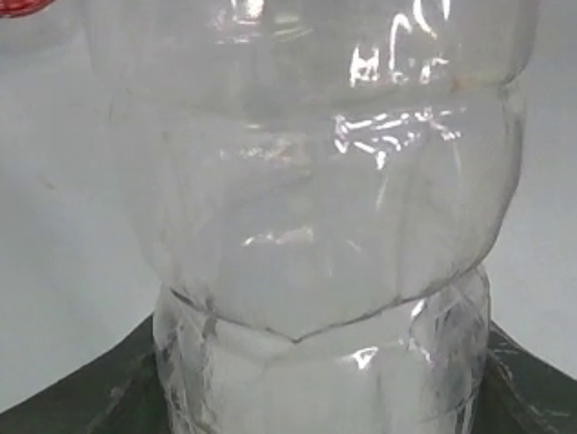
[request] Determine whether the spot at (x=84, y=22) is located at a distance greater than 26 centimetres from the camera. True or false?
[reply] true
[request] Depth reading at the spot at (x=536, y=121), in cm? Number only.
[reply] 35.3
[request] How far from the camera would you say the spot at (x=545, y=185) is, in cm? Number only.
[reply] 34.6
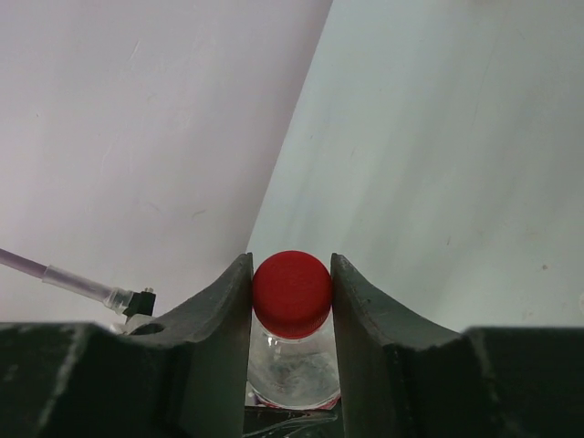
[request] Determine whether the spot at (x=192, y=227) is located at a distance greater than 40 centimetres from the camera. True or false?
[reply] true
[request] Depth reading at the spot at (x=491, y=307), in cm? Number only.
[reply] 36.9
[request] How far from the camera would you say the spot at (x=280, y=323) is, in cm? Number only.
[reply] 12.4
